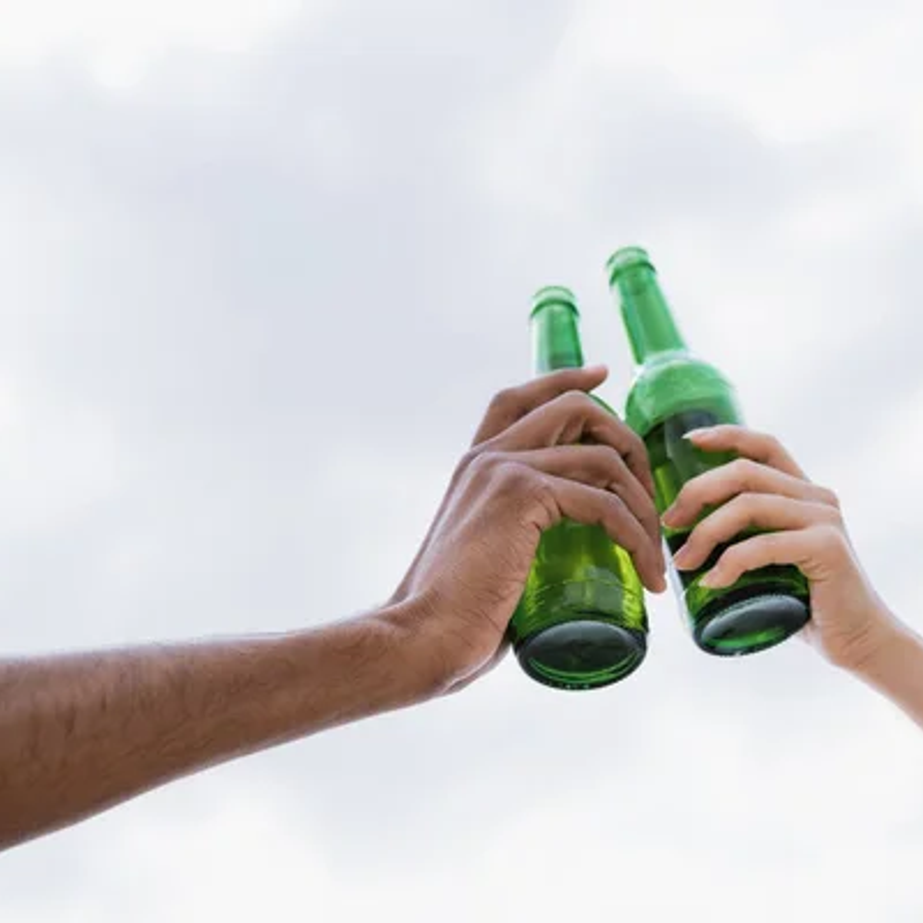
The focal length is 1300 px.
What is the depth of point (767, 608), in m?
0.547
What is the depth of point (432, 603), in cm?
52.0
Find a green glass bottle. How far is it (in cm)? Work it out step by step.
Location: (677, 460)
Edge pixels: (626, 248), (755, 649)
Apparent size = √((755 - 626)² + (649 - 248)²) = 421 px
Physical size ≈ 20.0 cm
Distance = focal length · physical size / apparent size = 1300 · 20.0 / 421 = 61.8 cm
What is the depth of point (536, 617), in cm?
55.1
